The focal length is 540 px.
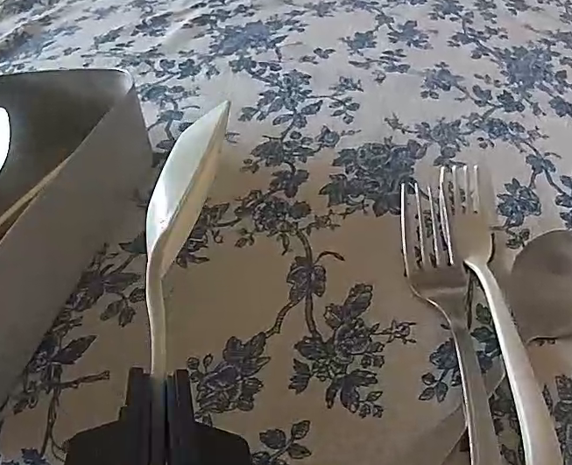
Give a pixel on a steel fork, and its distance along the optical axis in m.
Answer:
(433, 241), 0.245 m

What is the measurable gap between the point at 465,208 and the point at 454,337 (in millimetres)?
80

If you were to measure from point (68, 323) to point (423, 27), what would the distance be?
373mm

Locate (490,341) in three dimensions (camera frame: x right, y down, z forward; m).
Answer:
(0.084, 0.042, 0.204)

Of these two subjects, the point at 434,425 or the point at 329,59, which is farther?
the point at 329,59

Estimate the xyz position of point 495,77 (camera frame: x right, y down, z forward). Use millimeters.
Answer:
(158, -111, 364)

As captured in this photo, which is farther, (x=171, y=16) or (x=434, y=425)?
(x=171, y=16)

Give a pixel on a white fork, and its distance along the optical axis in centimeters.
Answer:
[501, 312], 20.3 centimeters

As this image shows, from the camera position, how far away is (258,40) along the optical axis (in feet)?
1.38

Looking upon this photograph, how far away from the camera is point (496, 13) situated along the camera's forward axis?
1.515 ft

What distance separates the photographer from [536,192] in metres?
0.27

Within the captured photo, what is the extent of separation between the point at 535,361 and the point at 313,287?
0.10 m

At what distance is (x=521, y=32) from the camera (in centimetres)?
42.8

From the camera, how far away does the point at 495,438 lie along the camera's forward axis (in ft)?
0.56

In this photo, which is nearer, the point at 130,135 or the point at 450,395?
the point at 450,395

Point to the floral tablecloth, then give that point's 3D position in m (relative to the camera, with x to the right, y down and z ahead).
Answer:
(335, 74), at (0.038, -0.108, 0.364)

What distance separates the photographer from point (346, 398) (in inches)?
7.41

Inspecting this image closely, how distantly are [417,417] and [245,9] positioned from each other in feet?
1.36

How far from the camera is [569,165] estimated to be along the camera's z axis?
0.939 feet

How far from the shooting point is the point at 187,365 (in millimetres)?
201

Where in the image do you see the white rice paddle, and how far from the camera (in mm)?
[174,224], 134 mm
